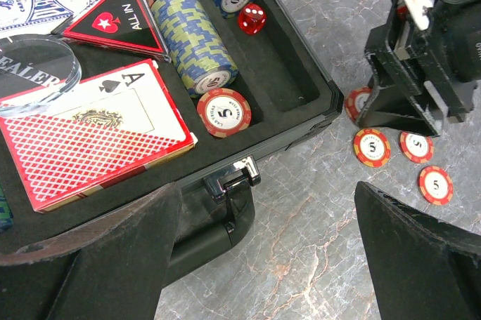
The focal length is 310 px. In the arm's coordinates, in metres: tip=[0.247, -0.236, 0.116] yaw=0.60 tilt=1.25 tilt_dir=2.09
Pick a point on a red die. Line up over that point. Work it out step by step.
Red die: pixel (251, 16)
Spot straight below the gripper: (244, 213)
Error right in the image ≈ -0.001 m
Error up in the image ≈ 0.156 m
Image right, in the arm's axes = (cos(yaw), sin(yaw)) = (cos(0.60), sin(0.60)) = (0.825, 0.565)
Image up, in the arm's axes = (-sin(yaw), cos(yaw)) = (-0.565, 0.825)
Move = error right × image right + error up × image up = -0.001 × (0.825, 0.565) + 0.156 × (-0.565, 0.825) = (-0.089, 0.128) m
Target = tip + move = (0.247, -0.236) + (-0.089, 0.128) = (0.158, -0.108) m
Distance to move = √((-0.089)² + 0.128²) = 0.156 m
Lined up before moving (within 0.02 m)? 0.156 ≥ 0.02, so no
